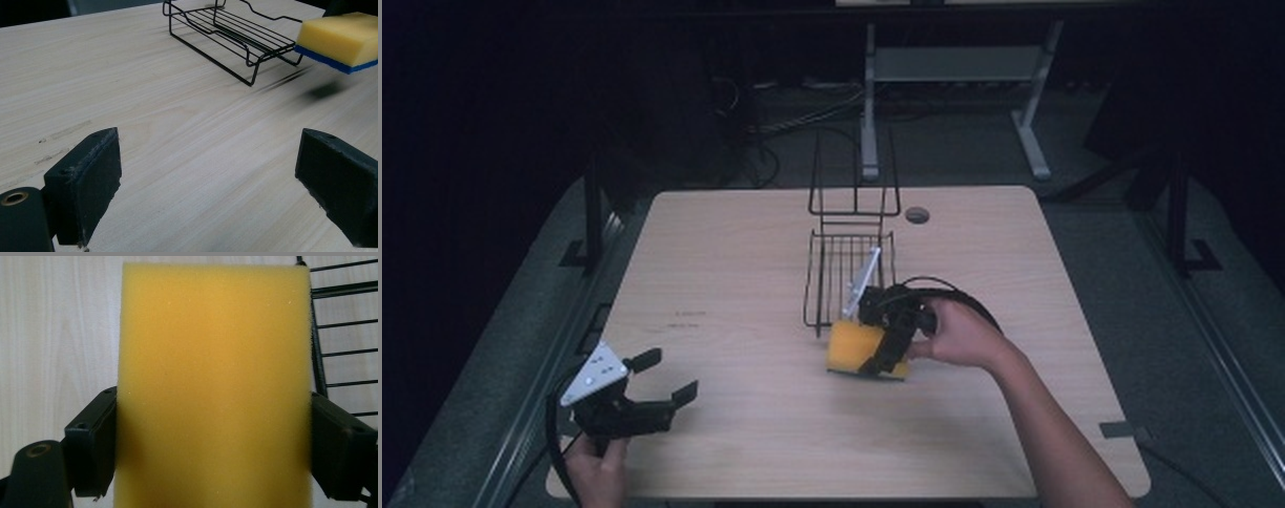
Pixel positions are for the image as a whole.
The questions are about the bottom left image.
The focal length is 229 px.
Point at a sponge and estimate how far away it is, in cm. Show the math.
Pixel: (214, 370)
Endpoints: (118, 385), (309, 385)
Size in pixels = 309 - 118 = 191 px
Physical size ≈ 5.9 cm
Depth = focal length × physical size / size in pixels = 229 × 5.9 / 191 = 7.1 cm
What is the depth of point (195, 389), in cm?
6.8
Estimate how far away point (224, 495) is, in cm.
6.7
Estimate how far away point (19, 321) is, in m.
0.188
